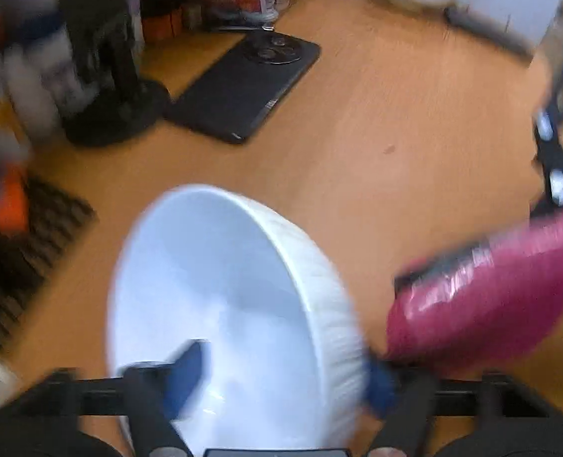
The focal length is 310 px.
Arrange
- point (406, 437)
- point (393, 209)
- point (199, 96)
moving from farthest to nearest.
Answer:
point (199, 96) > point (393, 209) > point (406, 437)

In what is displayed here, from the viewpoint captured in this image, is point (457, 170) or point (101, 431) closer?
point (101, 431)

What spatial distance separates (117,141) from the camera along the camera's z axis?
0.28 m

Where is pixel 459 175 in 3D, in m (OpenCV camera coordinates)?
(0.161, -0.053, 0.246)

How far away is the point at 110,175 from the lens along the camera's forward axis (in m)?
0.26

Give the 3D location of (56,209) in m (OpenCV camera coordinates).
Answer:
(-0.212, -0.025, 0.236)

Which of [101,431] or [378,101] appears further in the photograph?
[378,101]

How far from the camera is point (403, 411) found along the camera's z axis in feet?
0.21

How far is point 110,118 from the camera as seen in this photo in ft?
0.91

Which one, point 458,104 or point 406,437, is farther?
point 458,104

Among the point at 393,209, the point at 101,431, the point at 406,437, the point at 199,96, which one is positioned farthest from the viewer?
the point at 199,96

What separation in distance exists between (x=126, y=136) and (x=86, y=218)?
3.84 inches

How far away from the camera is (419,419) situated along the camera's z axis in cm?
6.1

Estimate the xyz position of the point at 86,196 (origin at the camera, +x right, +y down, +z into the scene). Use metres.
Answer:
(-0.182, -0.036, 0.247)

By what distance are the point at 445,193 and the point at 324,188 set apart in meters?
0.10

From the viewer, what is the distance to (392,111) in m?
0.29

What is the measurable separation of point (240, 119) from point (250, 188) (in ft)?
0.28

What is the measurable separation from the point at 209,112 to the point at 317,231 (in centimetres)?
16.7

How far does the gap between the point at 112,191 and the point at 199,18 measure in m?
0.33

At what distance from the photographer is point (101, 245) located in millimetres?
216

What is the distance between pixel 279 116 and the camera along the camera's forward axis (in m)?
0.29

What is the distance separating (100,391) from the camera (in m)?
0.07

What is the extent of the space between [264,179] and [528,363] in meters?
0.25
